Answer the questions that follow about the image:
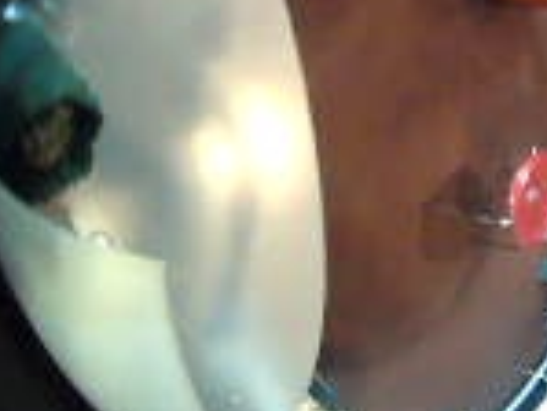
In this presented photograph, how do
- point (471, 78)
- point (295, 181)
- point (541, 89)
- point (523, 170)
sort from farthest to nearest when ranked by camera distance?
point (541, 89) → point (471, 78) → point (523, 170) → point (295, 181)

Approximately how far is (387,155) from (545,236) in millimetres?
826

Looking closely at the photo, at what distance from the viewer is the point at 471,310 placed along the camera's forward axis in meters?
1.518

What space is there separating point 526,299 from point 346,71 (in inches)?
85.83

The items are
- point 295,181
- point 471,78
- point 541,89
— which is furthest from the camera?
point 541,89

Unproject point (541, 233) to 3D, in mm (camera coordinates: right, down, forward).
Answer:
(1060, 259, 895)

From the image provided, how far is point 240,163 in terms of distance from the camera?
25.0 centimetres

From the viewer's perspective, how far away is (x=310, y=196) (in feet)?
0.882

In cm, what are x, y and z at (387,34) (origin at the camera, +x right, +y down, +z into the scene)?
(40.7, -67.4, 93.3)

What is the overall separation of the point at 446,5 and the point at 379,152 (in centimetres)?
81.0

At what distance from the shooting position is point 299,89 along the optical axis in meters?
0.236

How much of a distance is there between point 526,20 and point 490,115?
833mm

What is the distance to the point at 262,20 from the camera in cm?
21.3

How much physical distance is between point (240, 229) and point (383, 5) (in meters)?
1.099

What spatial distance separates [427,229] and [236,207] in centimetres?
123.1

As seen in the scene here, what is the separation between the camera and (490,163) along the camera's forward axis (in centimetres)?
122.7

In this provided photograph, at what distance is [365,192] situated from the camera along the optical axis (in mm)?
1135

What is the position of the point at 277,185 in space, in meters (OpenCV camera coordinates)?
(0.003, -0.017, 0.260)

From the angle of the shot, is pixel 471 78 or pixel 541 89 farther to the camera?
pixel 541 89

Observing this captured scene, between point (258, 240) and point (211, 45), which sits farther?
point (258, 240)

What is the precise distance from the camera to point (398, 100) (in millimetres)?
1031

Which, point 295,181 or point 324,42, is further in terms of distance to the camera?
point 324,42

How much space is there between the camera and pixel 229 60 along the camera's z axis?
0.222 m
